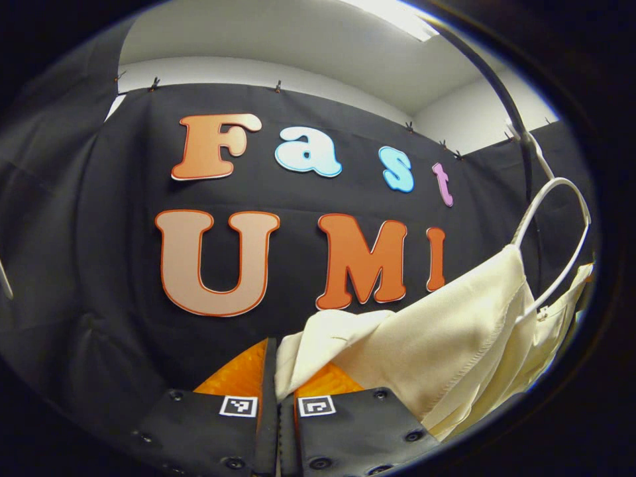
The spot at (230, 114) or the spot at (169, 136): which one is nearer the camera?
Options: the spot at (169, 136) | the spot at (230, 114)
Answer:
the spot at (169, 136)
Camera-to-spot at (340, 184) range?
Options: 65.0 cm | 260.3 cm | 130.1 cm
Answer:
65.0 cm
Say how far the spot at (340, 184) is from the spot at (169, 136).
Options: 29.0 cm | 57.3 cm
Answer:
57.3 cm
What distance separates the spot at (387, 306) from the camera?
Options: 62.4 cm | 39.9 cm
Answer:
62.4 cm
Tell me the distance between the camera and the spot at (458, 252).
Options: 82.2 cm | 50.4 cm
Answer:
82.2 cm
